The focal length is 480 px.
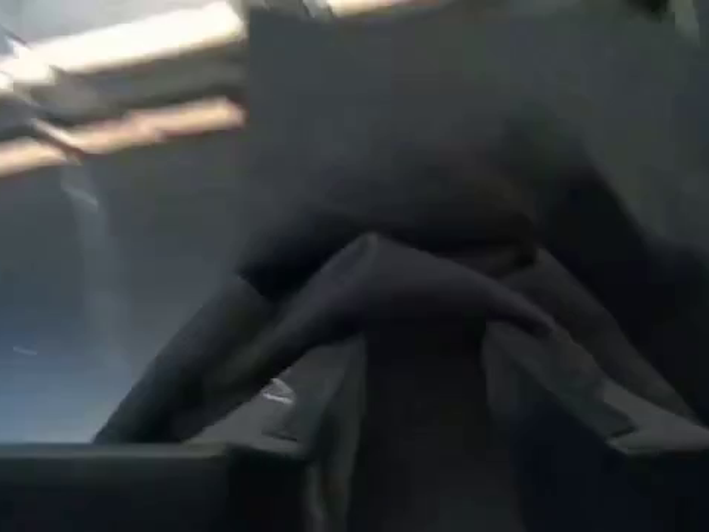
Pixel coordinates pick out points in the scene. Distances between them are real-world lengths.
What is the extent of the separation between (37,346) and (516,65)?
8.86 inches

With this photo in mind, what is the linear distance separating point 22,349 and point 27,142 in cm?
9.4

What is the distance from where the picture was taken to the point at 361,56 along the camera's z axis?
0.145m

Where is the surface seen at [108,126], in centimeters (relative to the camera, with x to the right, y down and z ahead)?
(-10.8, -6.2, 22.0)

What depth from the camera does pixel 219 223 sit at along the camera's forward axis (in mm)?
208

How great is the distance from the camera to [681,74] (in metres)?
0.132

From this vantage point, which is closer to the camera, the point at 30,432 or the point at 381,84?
the point at 381,84

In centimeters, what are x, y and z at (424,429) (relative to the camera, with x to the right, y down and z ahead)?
(1.7, 3.8, 11.1)

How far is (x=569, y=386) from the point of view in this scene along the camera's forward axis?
7.1cm

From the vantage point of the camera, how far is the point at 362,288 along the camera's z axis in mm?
107

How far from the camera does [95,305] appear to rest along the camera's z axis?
0.216m

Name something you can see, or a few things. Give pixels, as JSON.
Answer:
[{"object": "dark towel", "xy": [406, 297]}]

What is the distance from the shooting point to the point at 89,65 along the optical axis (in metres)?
0.213

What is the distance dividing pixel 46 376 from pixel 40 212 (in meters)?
0.073

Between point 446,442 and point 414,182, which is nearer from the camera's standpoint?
point 446,442

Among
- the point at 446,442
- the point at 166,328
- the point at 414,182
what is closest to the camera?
the point at 446,442

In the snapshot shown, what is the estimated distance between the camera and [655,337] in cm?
12.0

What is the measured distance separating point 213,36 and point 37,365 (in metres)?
0.162
